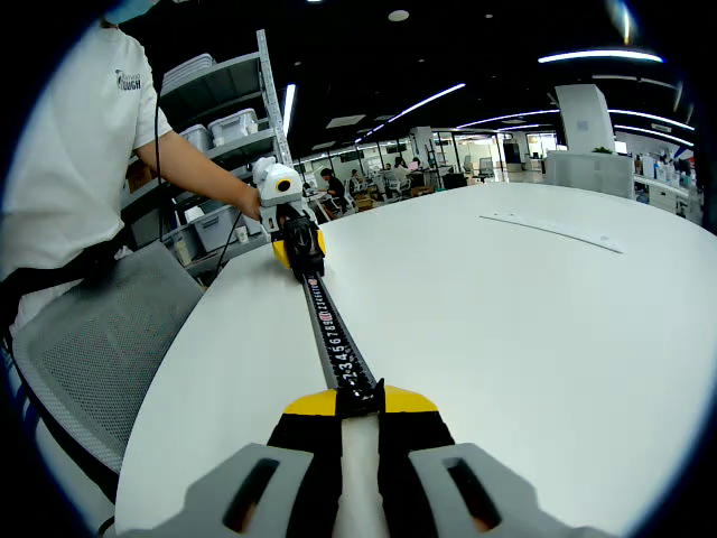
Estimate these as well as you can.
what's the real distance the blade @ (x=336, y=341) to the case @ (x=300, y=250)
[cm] about 17.6 cm
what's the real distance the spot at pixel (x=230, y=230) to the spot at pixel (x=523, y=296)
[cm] about 147.3 cm
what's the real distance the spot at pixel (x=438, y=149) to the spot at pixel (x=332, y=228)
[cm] about 578.8 cm
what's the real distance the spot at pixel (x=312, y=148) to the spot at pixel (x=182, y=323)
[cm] about 589.4 cm
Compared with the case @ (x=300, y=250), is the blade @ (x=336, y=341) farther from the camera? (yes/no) no
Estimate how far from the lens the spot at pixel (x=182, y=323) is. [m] about 0.323 m
